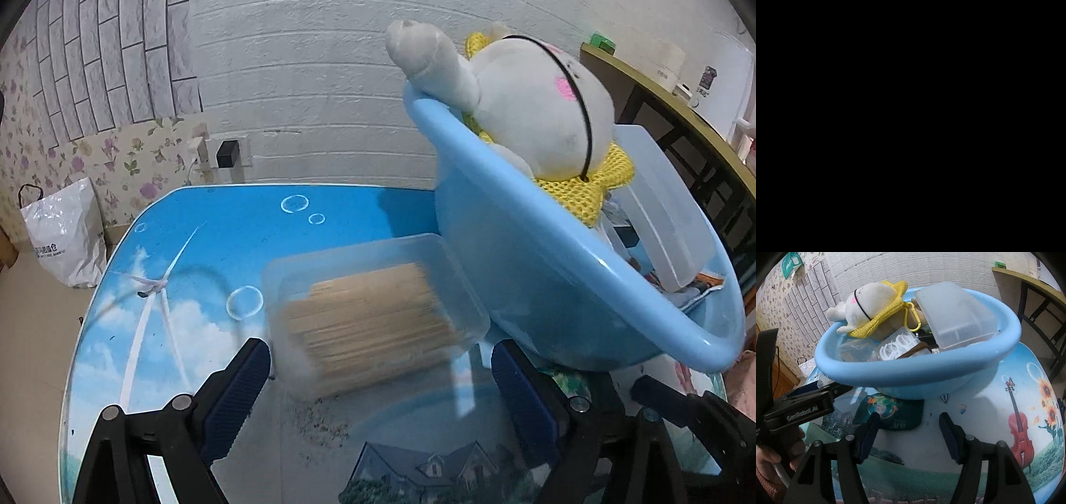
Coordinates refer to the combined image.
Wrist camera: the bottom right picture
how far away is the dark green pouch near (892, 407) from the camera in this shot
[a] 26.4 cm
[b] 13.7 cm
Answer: b
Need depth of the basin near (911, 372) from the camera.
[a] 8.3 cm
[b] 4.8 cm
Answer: b
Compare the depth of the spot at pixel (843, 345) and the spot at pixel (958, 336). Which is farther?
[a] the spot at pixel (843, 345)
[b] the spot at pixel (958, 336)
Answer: a
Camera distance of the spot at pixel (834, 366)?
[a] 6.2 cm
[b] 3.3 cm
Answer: a
